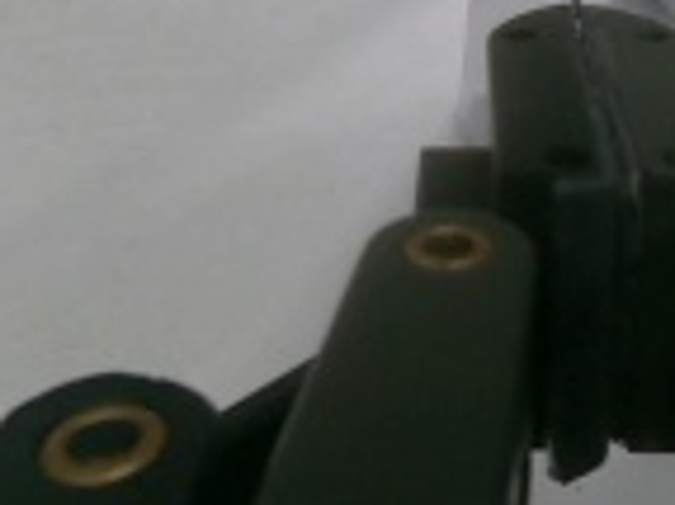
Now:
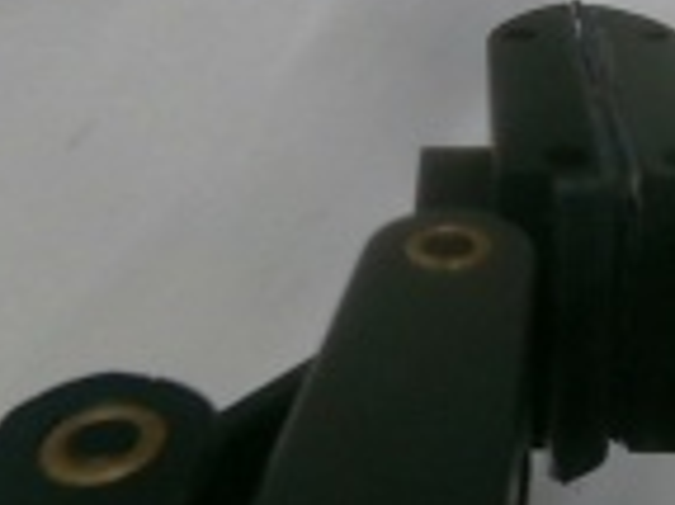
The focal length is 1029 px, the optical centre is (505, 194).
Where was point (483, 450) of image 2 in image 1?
on the gripper
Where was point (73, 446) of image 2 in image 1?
on the gripper
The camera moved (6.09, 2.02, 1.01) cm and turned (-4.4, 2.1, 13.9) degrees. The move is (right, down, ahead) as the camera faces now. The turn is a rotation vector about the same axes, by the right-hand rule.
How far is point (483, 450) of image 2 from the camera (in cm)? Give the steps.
In image 1: it moves with the camera, so can't triangulate
Depth ~ 6.1 cm
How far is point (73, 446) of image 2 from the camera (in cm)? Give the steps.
In image 1: it moves with the camera, so can't triangulate
Depth ~ 6.4 cm
